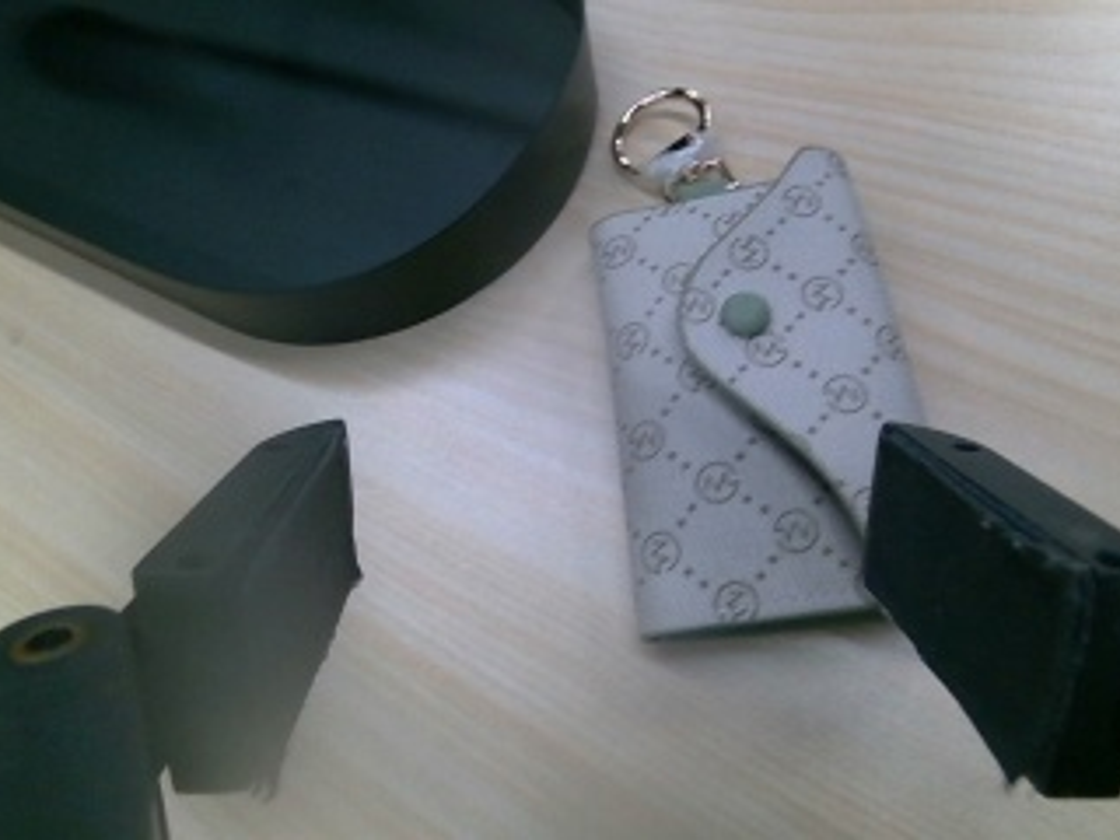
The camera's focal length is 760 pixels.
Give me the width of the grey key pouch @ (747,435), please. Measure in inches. About 2.4 in.
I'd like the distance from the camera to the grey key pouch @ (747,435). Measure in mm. That's 158 mm.
